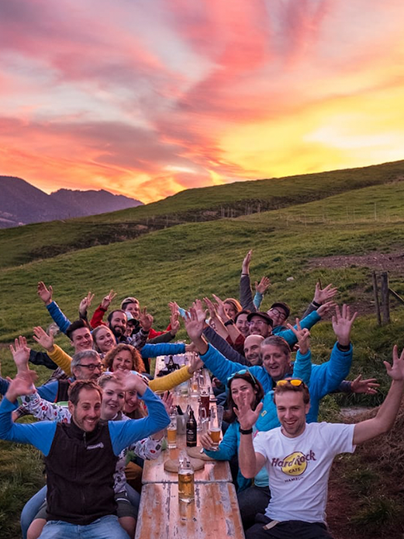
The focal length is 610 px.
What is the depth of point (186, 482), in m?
5.04
